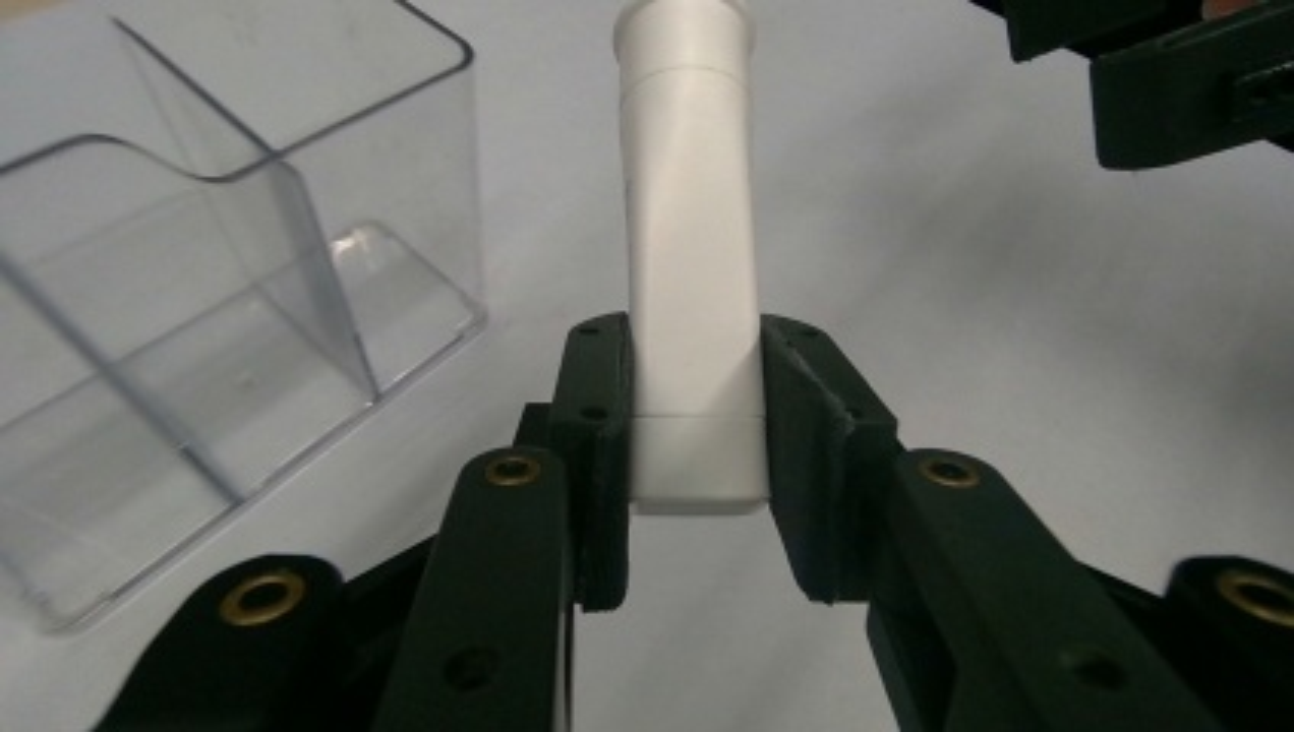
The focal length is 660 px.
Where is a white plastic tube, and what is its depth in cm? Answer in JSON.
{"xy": [685, 38], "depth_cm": 10.2}
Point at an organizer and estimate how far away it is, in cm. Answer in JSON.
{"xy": [239, 248], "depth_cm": 11.3}
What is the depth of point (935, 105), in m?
0.303
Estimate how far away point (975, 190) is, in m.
0.272
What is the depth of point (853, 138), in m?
0.278
